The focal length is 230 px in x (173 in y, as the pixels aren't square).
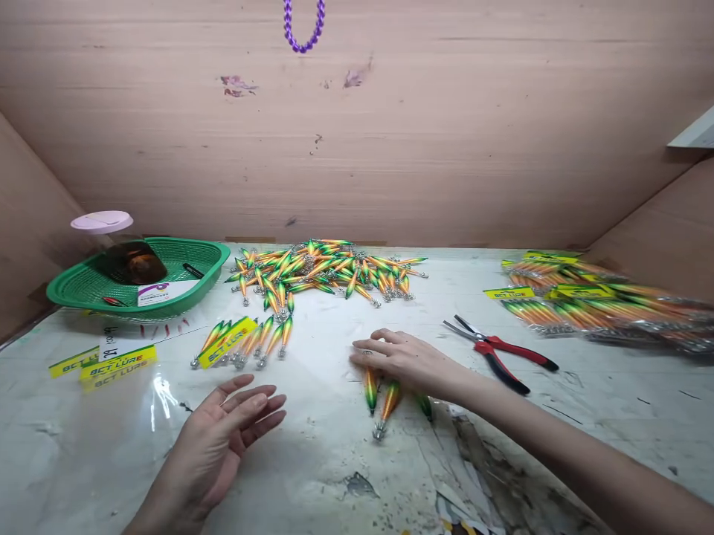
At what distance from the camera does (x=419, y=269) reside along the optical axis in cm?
61.7

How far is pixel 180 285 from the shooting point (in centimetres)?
42.0

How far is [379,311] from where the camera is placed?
48.1 cm

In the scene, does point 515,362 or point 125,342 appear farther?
point 515,362

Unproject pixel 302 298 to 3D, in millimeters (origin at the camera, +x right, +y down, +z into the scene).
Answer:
(-115, 86, 480)

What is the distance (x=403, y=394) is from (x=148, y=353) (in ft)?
1.297

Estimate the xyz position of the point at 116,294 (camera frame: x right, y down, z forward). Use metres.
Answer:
(-0.499, 0.075, 0.395)

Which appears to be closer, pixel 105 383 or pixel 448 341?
pixel 105 383

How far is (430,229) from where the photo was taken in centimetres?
59.0

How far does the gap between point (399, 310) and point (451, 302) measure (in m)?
0.124

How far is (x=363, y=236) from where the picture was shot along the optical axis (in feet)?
1.897

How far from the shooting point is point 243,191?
0.433 meters

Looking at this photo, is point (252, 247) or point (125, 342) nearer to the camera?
point (125, 342)

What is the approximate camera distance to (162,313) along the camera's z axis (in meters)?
0.338

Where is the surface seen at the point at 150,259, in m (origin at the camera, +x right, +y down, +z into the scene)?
(-0.443, -0.023, 0.424)

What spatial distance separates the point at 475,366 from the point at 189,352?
453 millimetres

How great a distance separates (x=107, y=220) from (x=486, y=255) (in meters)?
0.845

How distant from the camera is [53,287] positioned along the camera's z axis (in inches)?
11.94

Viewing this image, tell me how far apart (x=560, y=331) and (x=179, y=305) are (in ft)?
2.252

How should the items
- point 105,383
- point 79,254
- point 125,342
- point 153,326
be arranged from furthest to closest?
point 79,254
point 153,326
point 125,342
point 105,383

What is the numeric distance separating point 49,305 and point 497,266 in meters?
1.012

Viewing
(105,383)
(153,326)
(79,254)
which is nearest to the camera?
(105,383)

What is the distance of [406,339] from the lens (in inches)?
13.50
